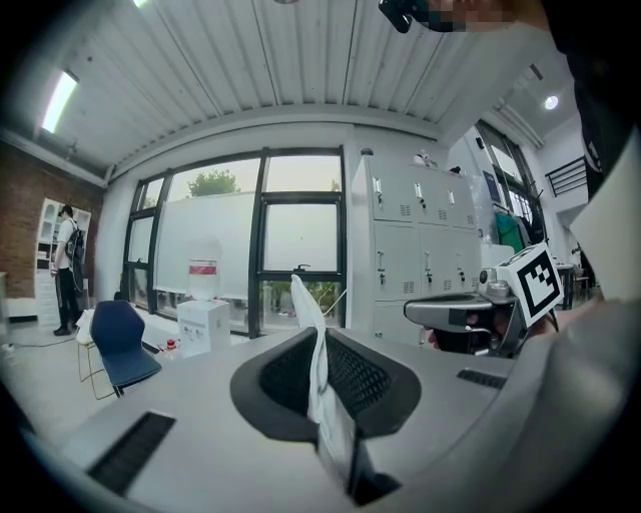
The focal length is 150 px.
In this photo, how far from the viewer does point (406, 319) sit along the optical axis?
79.1cm

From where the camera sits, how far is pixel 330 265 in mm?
1588

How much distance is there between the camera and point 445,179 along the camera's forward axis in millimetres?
883

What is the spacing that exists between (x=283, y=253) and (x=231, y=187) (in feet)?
3.710

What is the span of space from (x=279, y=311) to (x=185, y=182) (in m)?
2.326

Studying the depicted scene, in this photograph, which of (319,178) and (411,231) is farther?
(319,178)

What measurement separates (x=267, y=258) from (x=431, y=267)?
1.477m

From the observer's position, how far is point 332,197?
160.7 cm

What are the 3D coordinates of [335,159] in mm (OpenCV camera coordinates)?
(201, -1199, 1738)

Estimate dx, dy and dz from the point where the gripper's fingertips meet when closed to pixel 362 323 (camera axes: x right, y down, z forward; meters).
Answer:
(0.268, 0.392, 0.797)

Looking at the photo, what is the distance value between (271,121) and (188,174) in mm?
1526

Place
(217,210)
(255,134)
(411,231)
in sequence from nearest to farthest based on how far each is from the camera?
(411,231) < (255,134) < (217,210)

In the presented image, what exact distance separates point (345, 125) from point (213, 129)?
158.5cm

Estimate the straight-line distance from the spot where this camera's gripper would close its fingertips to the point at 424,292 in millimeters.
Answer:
957

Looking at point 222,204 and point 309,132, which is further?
point 222,204

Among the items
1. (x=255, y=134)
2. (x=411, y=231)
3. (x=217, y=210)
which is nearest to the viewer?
(x=411, y=231)

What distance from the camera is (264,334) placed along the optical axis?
4.966 feet

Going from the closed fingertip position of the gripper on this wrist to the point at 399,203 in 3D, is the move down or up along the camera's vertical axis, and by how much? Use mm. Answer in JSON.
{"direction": "up", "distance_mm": 367}

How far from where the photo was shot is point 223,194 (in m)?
1.682

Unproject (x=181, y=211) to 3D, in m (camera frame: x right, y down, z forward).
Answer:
(-1.936, -0.596, 1.663)

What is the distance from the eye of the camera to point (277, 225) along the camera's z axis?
1.621 m

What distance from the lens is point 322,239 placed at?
160.7cm

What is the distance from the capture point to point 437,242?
0.836 meters

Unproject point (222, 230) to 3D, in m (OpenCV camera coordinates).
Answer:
(-1.161, -0.280, 1.639)

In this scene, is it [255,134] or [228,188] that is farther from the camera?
[228,188]

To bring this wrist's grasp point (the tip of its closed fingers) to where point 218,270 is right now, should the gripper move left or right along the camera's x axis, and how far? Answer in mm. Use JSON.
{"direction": "left", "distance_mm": 788}

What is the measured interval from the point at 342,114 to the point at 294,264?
1743 millimetres
